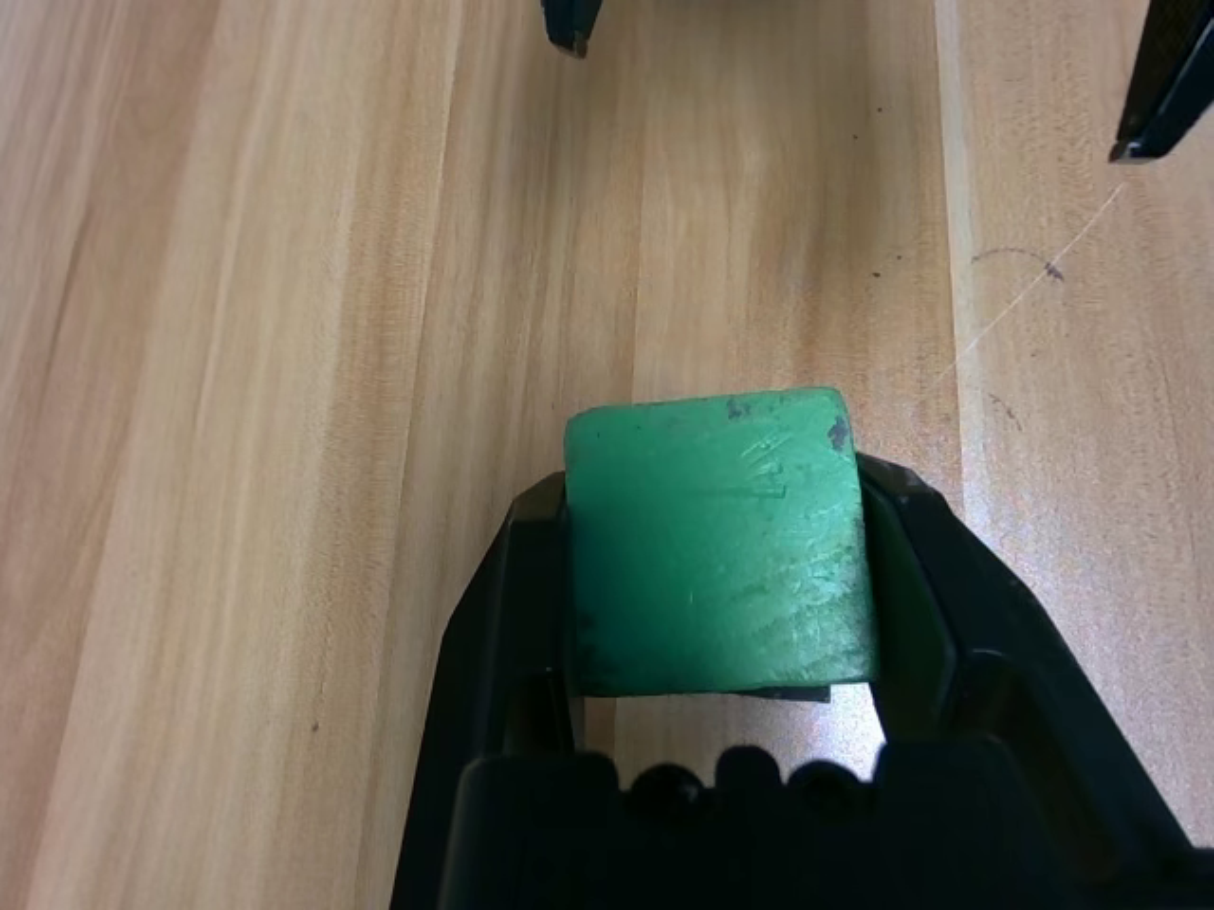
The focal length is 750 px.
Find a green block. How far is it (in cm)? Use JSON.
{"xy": [716, 541], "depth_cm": 10.8}
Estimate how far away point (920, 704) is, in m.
0.09
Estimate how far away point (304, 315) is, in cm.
21.1
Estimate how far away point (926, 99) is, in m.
0.20
